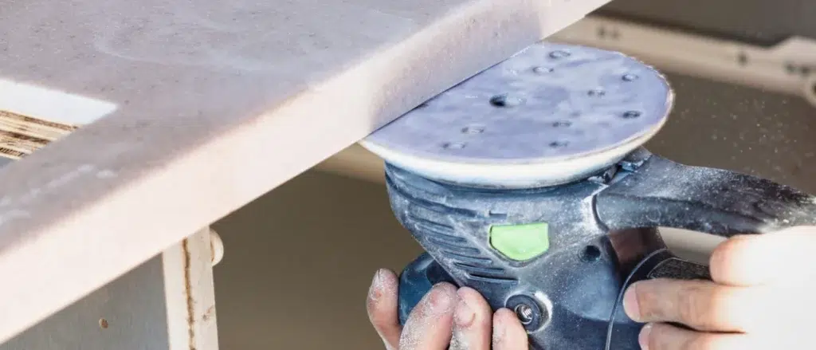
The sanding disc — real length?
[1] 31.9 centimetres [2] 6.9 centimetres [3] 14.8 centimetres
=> [3] 14.8 centimetres
